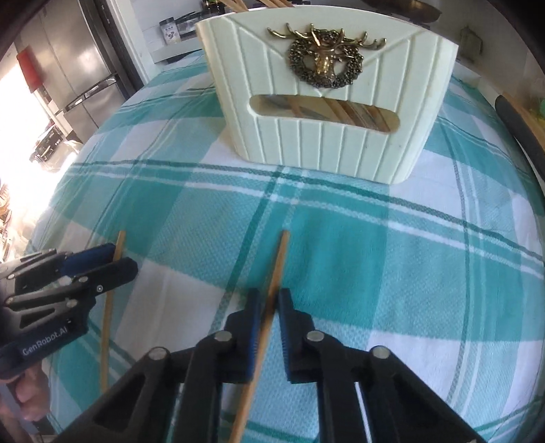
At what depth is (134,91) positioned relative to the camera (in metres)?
0.58

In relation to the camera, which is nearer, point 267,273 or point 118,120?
point 267,273

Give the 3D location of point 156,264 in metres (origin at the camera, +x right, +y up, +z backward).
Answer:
(-0.087, -0.031, -0.143)

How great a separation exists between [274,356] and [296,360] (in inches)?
1.77

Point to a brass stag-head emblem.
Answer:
(325, 56)

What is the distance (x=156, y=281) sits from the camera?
0.14m

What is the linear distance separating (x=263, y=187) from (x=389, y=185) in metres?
0.10

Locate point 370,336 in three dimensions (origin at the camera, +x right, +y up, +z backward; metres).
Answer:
(0.058, -0.066, -0.103)

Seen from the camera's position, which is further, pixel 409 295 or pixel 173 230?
pixel 173 230

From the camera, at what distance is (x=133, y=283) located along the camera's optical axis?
136mm

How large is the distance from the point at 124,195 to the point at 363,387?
24.9cm

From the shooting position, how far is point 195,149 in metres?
0.20

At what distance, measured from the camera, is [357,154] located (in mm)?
139

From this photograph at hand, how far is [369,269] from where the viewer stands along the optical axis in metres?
0.12

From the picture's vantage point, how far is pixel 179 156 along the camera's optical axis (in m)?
0.20

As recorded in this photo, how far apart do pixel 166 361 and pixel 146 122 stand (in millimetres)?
333

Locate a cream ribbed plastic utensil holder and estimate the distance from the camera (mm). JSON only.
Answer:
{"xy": [327, 112], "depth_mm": 118}

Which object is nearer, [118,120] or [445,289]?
[445,289]

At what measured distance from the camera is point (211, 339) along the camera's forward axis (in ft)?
0.24
